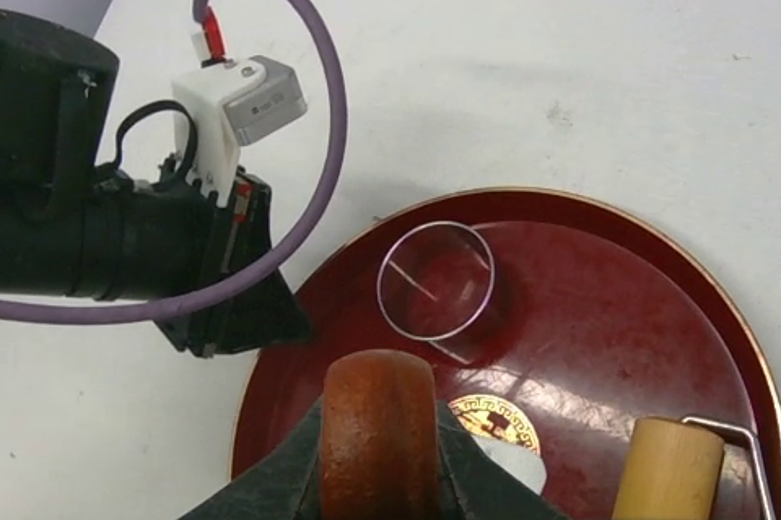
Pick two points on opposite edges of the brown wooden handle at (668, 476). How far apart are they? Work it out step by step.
True size ≈ 3.9 cm
Opposite edges: (625, 466), (715, 488)
Size in pixels = √((715 - 625)² + (488 - 466)²) = 93 px
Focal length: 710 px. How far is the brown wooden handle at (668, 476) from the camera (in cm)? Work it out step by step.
Depth = focal length · true size / size in pixels = 710 · 3.9 / 93 = 29.8 cm
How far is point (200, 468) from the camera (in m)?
0.477
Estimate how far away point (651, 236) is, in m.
0.366
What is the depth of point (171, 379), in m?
0.510
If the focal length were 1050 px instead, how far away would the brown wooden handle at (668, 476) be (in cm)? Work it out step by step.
Depth = focal length · true size / size in pixels = 1050 · 3.9 / 93 = 44.0 cm
